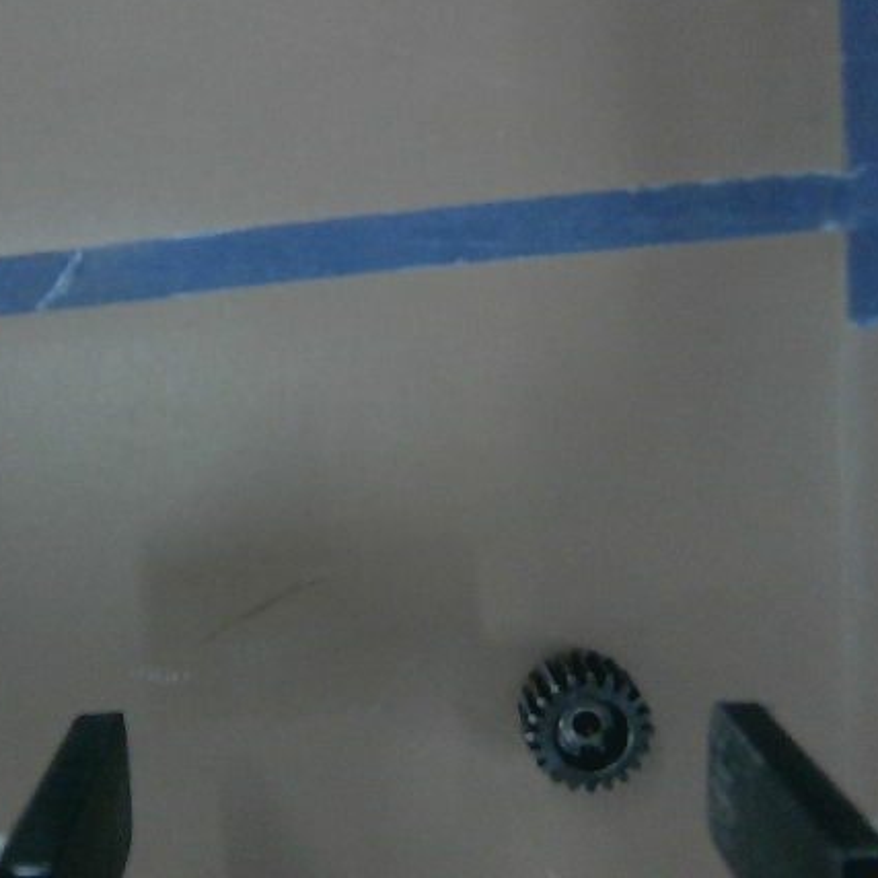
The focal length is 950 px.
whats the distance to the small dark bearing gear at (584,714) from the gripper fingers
About 3.3 centimetres
